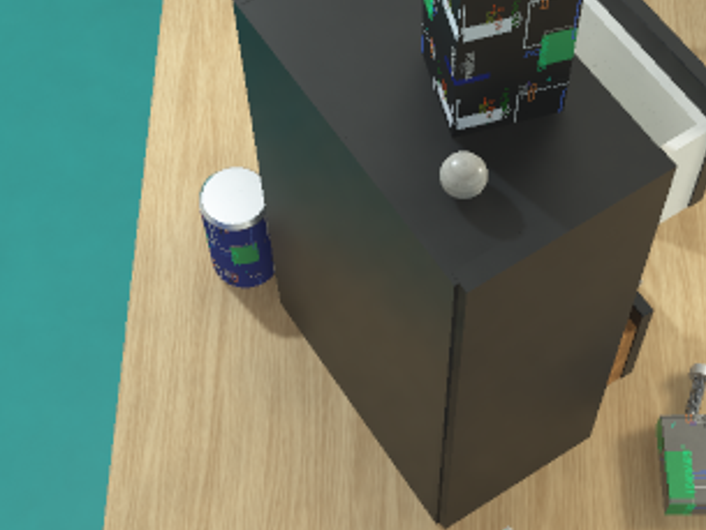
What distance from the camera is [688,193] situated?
105.7 cm

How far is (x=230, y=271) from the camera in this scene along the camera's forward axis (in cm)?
137.9

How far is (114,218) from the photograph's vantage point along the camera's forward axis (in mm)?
2353

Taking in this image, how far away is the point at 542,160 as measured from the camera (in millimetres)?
926

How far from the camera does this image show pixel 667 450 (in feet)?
4.244

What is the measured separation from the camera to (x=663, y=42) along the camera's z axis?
0.988m

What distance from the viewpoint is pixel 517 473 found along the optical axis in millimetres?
1284
